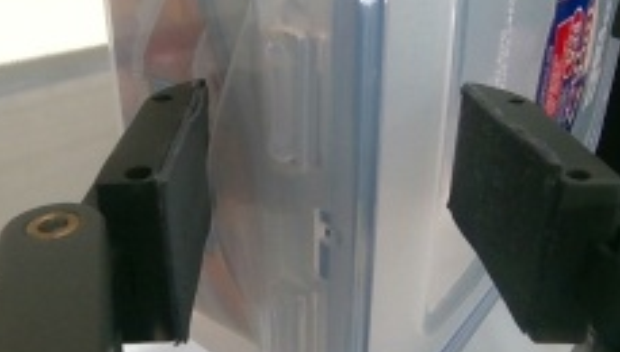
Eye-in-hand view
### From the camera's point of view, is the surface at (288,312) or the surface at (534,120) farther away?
the surface at (288,312)

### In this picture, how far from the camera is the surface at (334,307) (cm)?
11.7 centimeters

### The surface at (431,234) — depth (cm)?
15.2 centimeters

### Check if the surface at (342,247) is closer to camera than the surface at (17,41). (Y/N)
Y

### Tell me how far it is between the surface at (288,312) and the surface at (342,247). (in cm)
2.9 centimeters

